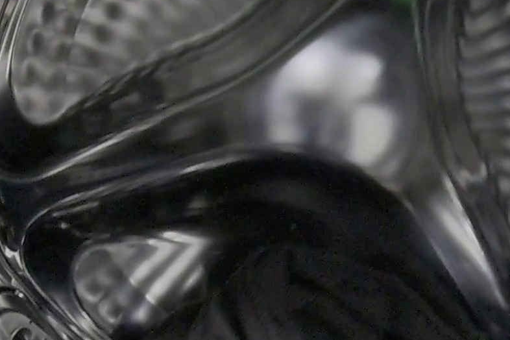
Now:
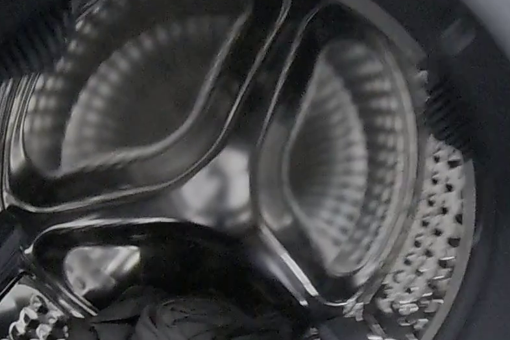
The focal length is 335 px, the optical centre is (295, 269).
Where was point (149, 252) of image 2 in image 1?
[217, 241]
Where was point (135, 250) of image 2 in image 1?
[192, 241]
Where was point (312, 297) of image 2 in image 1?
[498, 313]
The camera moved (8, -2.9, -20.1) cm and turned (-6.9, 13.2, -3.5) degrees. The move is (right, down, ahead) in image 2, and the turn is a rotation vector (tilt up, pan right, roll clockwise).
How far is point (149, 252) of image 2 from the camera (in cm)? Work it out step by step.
Same point in image 1: (217, 241)
Lens distortion: too large to triangulate
Estimated depth ≈ 40.3 cm
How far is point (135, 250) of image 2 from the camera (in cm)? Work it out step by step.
Same point in image 1: (192, 241)
Lens distortion: too large to triangulate
Estimated depth ≈ 40.2 cm
